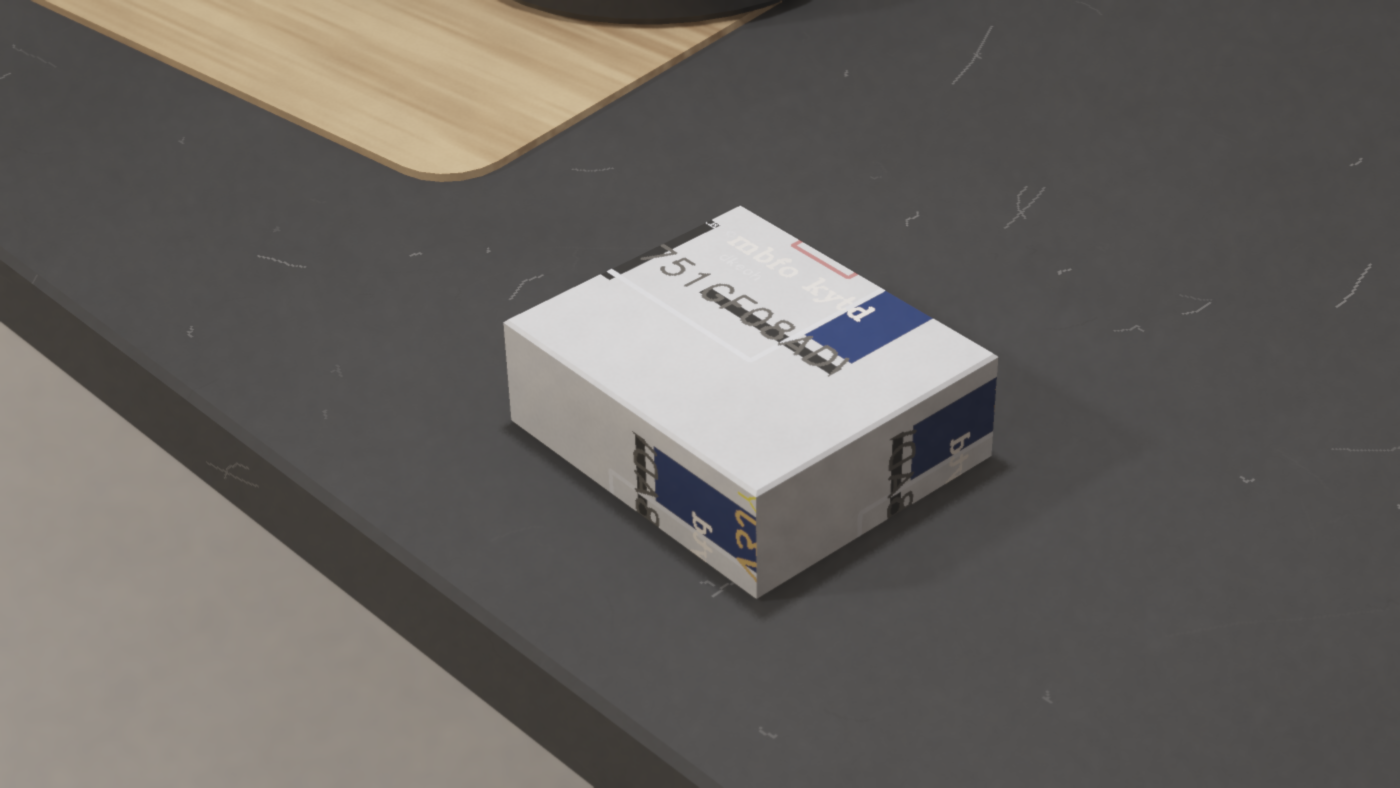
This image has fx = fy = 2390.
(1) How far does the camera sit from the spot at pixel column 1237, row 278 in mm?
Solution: 585
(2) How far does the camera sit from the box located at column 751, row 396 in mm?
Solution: 502
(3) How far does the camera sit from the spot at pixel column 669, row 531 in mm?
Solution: 509
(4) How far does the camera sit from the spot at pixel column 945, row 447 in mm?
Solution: 516
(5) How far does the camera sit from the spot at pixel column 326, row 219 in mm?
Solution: 614
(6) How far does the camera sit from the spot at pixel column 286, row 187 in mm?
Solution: 627
